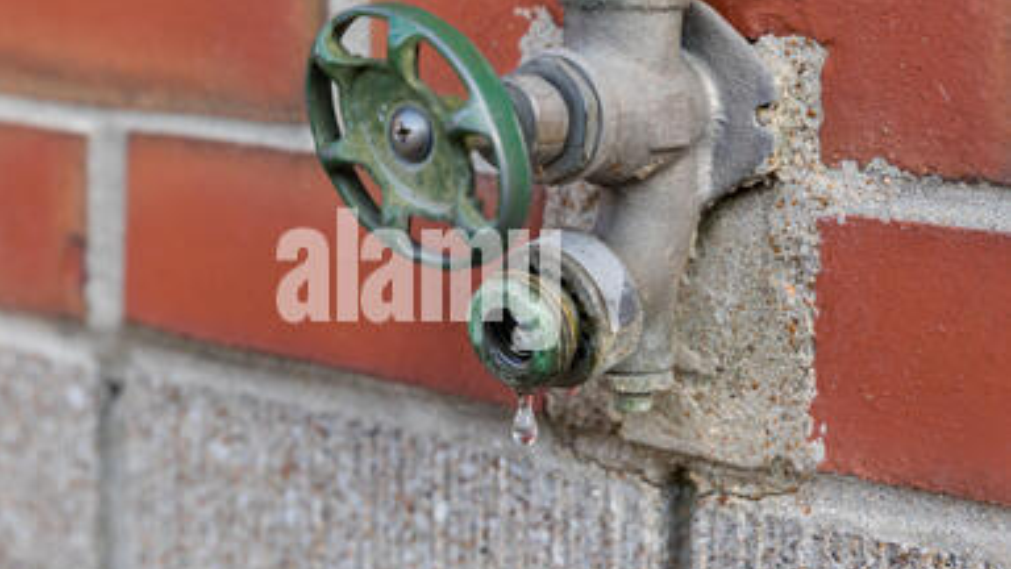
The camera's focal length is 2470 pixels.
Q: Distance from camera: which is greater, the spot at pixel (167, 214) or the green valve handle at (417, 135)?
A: spot at pixel (167, 214)
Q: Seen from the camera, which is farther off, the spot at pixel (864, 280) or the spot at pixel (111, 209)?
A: spot at pixel (111, 209)
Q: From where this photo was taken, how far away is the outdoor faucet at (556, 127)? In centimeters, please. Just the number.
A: 63.1
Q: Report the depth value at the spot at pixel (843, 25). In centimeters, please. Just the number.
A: 65.2
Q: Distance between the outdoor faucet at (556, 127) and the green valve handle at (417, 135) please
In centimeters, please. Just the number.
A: 4.8
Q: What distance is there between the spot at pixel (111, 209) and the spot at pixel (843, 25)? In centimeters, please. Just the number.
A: 28.2
